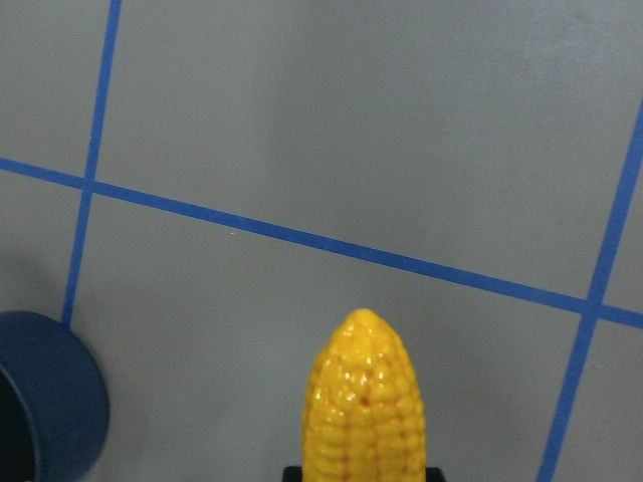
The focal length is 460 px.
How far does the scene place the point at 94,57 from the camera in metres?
0.38

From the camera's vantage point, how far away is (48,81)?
39.0cm

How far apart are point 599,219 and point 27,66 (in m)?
0.47

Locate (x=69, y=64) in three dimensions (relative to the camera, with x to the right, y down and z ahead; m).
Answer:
(-0.210, -0.146, 0.385)

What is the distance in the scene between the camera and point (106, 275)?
0.39m

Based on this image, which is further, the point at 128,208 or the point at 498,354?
the point at 128,208

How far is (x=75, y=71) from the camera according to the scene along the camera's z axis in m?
0.39

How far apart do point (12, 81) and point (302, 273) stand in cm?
30.3

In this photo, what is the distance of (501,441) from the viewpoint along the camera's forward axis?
33.1cm

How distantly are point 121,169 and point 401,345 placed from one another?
306mm

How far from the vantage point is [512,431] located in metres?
0.33

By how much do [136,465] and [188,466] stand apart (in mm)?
49

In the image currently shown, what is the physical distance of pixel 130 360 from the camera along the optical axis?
1.283 feet

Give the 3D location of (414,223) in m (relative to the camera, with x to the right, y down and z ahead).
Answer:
(0.067, -0.012, 0.335)

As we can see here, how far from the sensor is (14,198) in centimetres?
40.5

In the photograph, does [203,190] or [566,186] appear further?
[203,190]

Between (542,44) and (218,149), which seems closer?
(542,44)

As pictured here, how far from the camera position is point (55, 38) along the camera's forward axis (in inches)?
15.22

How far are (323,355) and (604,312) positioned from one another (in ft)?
0.81

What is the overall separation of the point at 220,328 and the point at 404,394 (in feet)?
0.82

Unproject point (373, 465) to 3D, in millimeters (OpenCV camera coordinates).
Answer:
(16, 68, 140)
